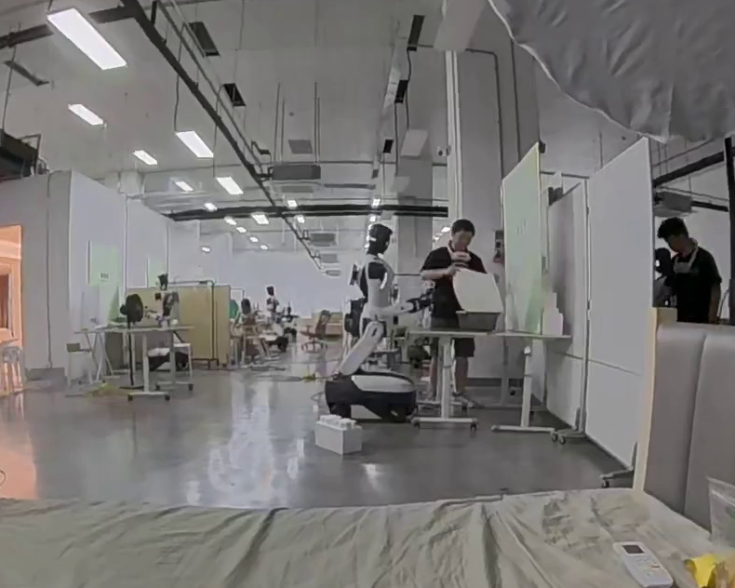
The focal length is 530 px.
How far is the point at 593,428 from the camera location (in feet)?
10.29

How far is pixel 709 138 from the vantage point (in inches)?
39.75

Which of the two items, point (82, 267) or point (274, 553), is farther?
point (82, 267)

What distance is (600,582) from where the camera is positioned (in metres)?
0.60

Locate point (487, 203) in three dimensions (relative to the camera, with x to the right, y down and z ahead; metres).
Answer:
(1.354, -1.062, 5.953)

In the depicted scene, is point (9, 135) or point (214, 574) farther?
point (9, 135)

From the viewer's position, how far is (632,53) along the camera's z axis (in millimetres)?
1001

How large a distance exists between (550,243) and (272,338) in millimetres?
4052

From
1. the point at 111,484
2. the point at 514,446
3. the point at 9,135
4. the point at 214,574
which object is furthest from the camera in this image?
the point at 9,135

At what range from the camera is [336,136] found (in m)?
7.86

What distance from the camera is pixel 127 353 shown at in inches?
242.42

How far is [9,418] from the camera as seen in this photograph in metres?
4.18

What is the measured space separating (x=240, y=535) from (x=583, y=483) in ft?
7.41

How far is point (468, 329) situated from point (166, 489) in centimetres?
249.1

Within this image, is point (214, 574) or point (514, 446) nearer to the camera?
point (214, 574)

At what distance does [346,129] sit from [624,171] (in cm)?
566.3

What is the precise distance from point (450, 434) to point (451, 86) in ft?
14.43

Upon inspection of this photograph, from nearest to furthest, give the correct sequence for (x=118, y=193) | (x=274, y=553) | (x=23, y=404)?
1. (x=274, y=553)
2. (x=23, y=404)
3. (x=118, y=193)

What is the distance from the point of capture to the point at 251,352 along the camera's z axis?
22.714 ft

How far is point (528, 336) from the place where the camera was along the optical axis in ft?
11.94

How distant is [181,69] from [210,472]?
4.56 m

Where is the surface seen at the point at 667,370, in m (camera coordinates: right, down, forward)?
(0.584, 0.125, 0.918)

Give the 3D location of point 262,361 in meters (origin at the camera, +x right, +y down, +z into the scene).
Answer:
(-1.395, 0.879, 6.908)
